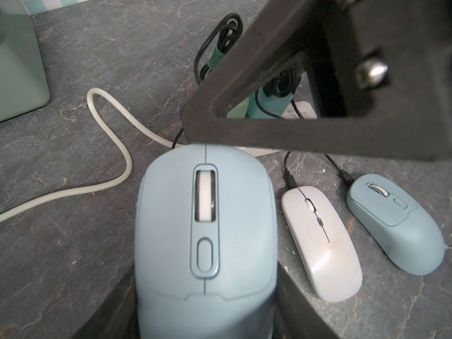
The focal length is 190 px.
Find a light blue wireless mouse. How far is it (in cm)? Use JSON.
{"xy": [403, 228], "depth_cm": 19.4}
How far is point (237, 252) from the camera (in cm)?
6.7
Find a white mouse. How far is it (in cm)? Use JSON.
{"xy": [322, 239], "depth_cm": 19.3}
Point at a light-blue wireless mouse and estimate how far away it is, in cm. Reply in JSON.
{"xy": [205, 217], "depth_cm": 6.9}
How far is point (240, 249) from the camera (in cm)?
6.7
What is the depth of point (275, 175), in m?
0.247
